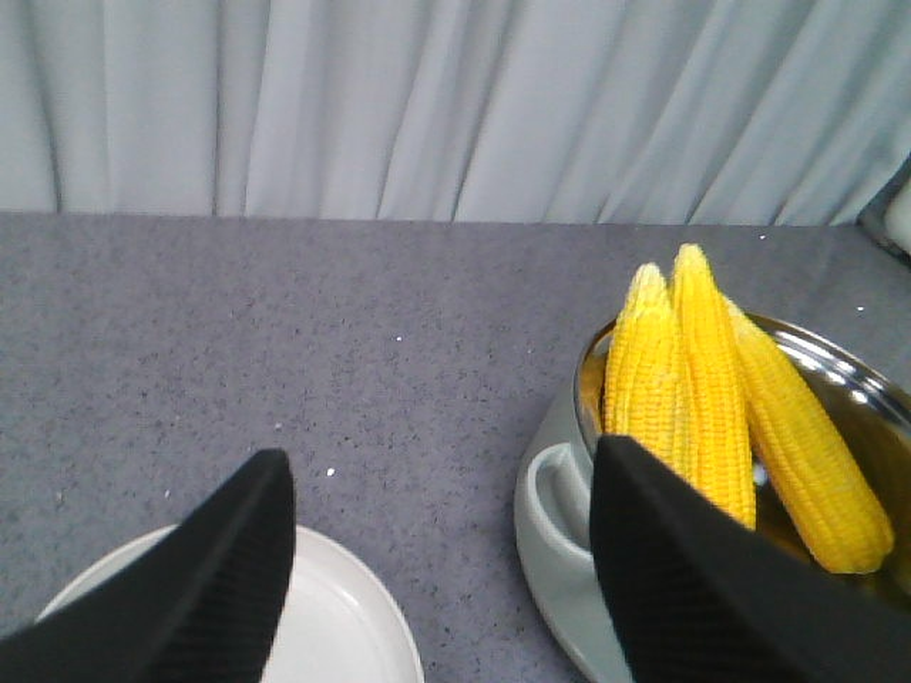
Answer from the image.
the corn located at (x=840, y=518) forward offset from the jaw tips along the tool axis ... 23.6 centimeters.
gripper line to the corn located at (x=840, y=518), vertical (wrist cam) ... 19.1 centimeters down.
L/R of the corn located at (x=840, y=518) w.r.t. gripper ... Right.
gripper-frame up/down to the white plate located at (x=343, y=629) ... 23.1 centimeters down.
